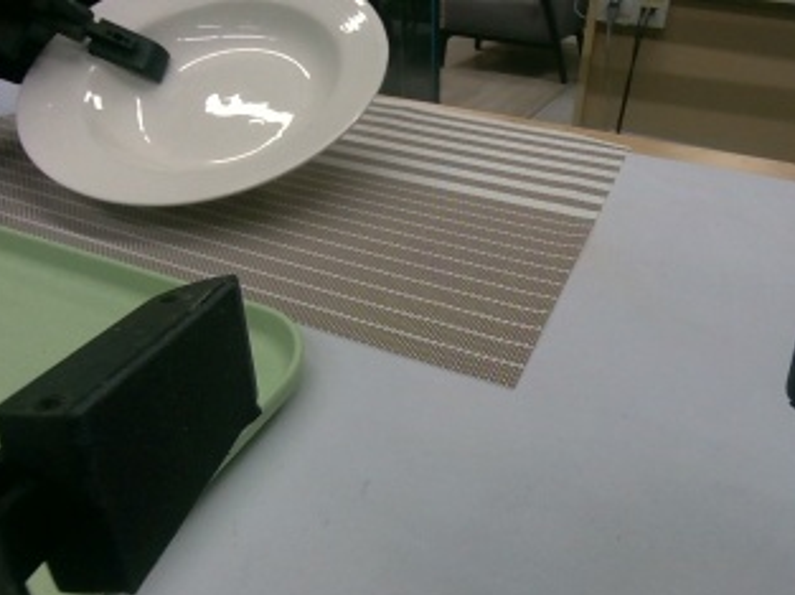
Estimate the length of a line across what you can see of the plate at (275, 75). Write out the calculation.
True size ≈ 20.2 cm
Opposite edges: (19, 102), (369, 102)
Size in pixels = 369 - 19 = 350 px
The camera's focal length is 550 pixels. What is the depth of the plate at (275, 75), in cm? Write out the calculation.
Distance = focal length × true size / size in pixels = 550 × 20.2 / 350 = 31.7 cm
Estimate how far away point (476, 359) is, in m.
0.23
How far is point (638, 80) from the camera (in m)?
1.45
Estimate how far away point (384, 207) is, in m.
0.33
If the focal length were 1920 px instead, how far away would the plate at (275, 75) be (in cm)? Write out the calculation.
Distance = focal length × true size / size in pixels = 1920 × 20.2 / 350 = 110.8 cm
